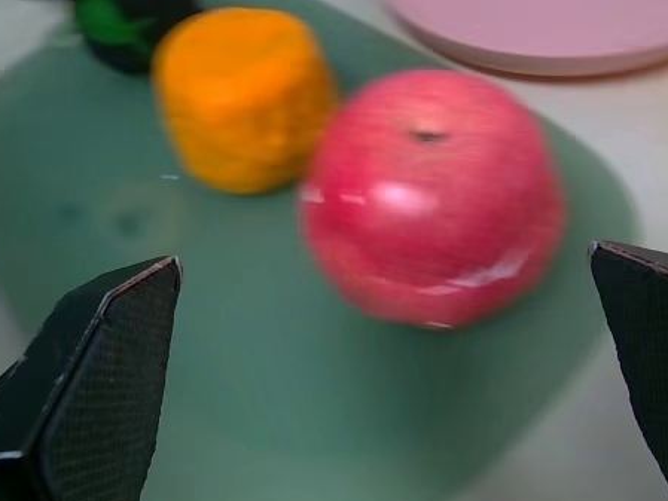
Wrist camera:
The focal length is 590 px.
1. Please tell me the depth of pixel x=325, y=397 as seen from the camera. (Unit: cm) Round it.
19 centimetres
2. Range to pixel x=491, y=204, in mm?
149 millimetres
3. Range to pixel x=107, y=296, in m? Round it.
0.07 metres
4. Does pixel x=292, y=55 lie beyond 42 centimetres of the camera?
nope
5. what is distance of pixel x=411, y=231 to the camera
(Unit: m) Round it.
0.15 metres
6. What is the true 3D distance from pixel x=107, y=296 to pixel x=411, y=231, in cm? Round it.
9 centimetres
